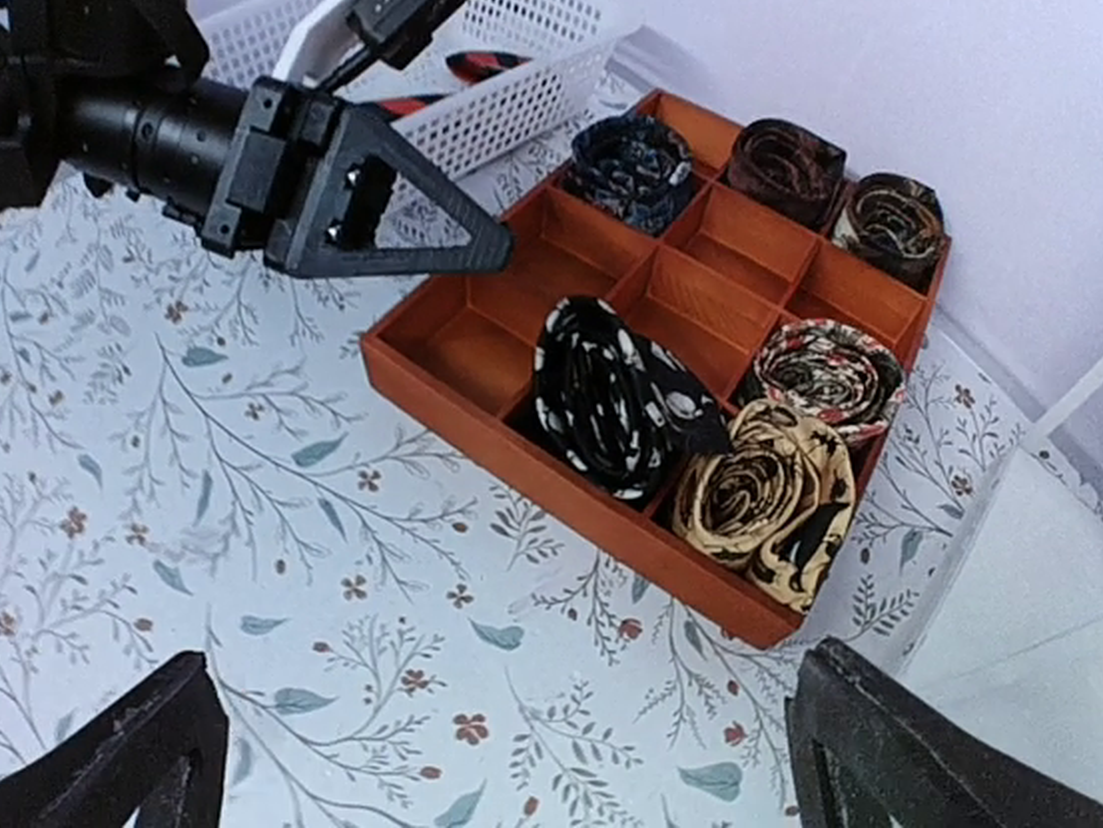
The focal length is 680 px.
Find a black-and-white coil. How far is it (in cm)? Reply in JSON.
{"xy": [607, 394], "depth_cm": 32.8}
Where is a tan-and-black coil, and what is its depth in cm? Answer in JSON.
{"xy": [772, 499], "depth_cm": 30.0}
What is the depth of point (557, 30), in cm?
56.9
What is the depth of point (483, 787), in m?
0.271
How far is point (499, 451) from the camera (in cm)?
34.6
